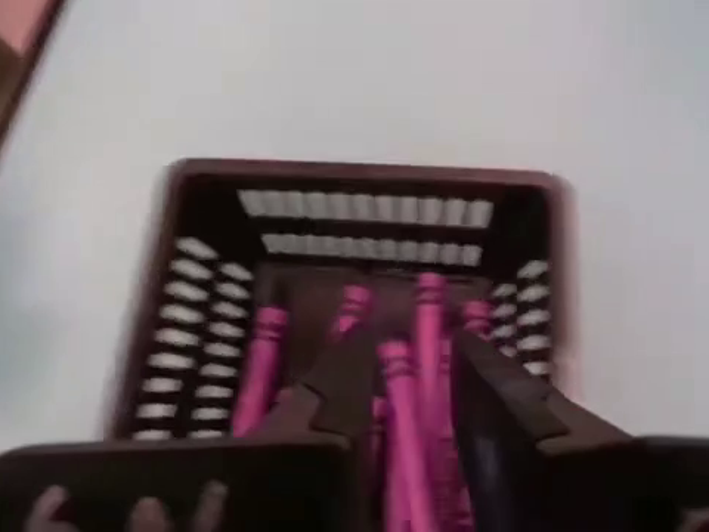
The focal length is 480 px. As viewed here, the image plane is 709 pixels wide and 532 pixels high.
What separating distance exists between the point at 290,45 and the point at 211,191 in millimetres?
102

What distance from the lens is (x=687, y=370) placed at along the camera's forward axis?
0.151m

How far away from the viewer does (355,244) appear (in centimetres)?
16.4

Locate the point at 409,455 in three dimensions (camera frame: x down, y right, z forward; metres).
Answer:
(0.056, 0.016, 0.140)

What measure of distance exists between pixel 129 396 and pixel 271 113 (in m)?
0.129

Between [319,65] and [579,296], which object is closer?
[579,296]

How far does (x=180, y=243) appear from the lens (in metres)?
0.140

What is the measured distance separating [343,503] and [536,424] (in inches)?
1.13

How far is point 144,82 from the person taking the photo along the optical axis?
0.217m

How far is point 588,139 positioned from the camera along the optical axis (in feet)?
0.588

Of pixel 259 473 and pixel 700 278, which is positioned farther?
pixel 700 278

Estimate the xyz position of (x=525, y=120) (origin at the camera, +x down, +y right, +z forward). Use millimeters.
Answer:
(-57, 67, 186)

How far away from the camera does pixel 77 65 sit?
22.6cm

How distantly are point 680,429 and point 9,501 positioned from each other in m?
0.172

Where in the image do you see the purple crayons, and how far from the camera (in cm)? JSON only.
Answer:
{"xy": [401, 399], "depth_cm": 14.8}

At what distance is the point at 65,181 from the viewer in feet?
0.678

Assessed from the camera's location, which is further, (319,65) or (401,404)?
(319,65)

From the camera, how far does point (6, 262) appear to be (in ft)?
0.650
